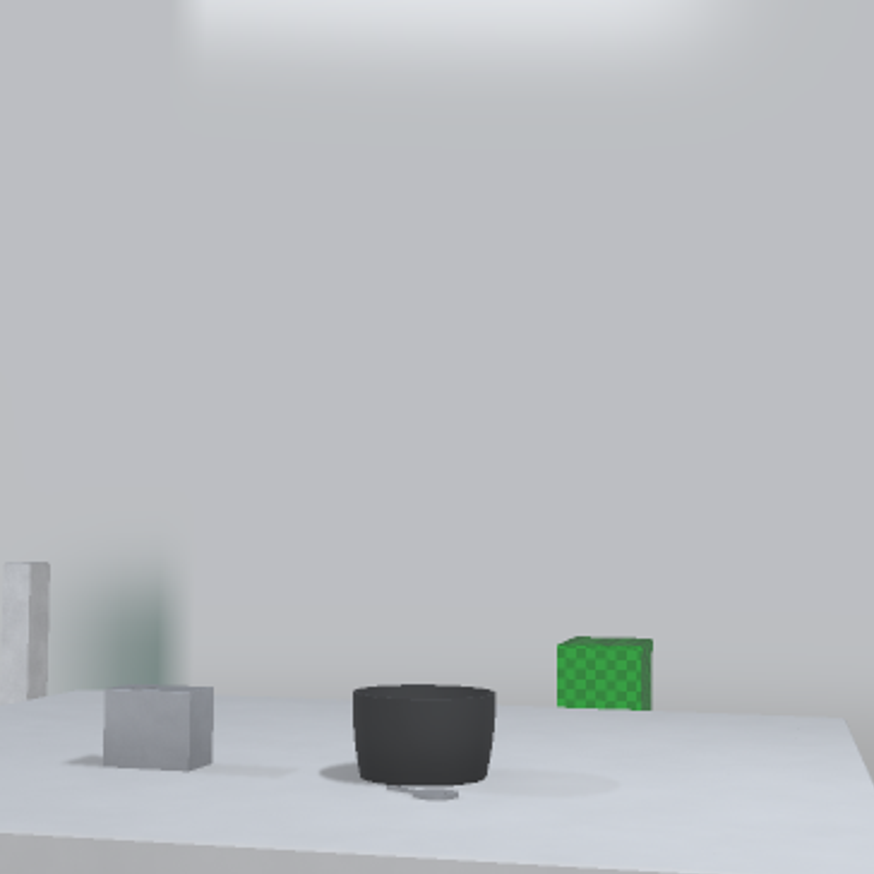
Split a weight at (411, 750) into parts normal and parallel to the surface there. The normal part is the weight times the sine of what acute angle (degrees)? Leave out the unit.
7
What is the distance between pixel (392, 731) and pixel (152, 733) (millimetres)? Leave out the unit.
202
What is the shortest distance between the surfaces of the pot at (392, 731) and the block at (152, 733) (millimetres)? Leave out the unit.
123
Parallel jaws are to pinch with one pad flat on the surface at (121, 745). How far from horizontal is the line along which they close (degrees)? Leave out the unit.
0
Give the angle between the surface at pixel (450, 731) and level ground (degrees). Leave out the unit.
86
